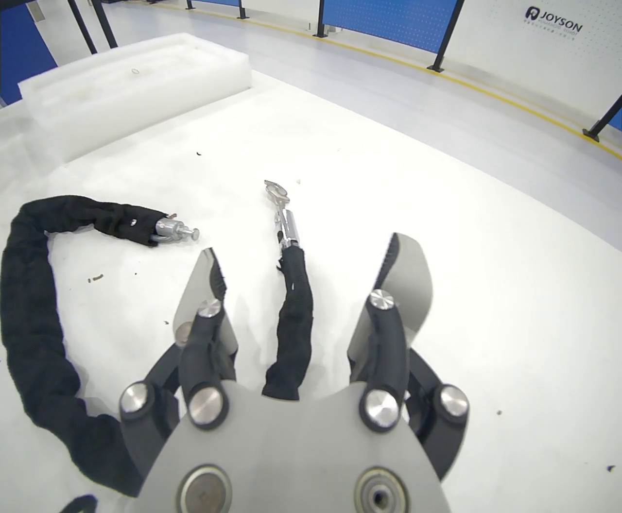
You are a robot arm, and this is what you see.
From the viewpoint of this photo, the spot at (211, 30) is 2.60m away.
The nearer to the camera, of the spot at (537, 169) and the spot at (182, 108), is the spot at (182, 108).
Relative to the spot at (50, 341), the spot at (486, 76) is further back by 1.71m.
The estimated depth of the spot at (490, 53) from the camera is 1.74m.
